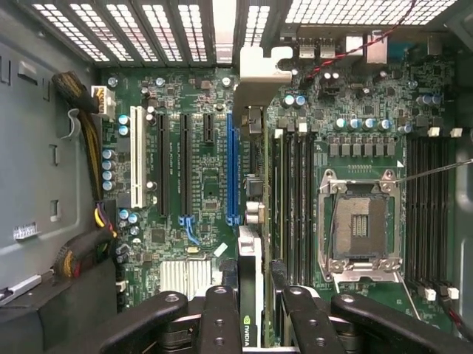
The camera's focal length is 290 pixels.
Operator: How do the motherboard and the gpu compare, which is closer to the camera? Answer in a sentence.
Robot: The gpu is nearer the lens.
Operator: What's the as-the-crow-flies distance from the processor socket @ (360,225) to the motherboard @ (200,185)? Tell me briefly.
Robot: approx 5.9 in
Operator: What is the distance between the camera and the processor socket? Tell me briefly.
Robot: 10.4 in from the camera.
Operator: Before I do anything, I need to know how wide the processor socket is. Tell me briefly.
Robot: About 3.0 in, judging by the image.
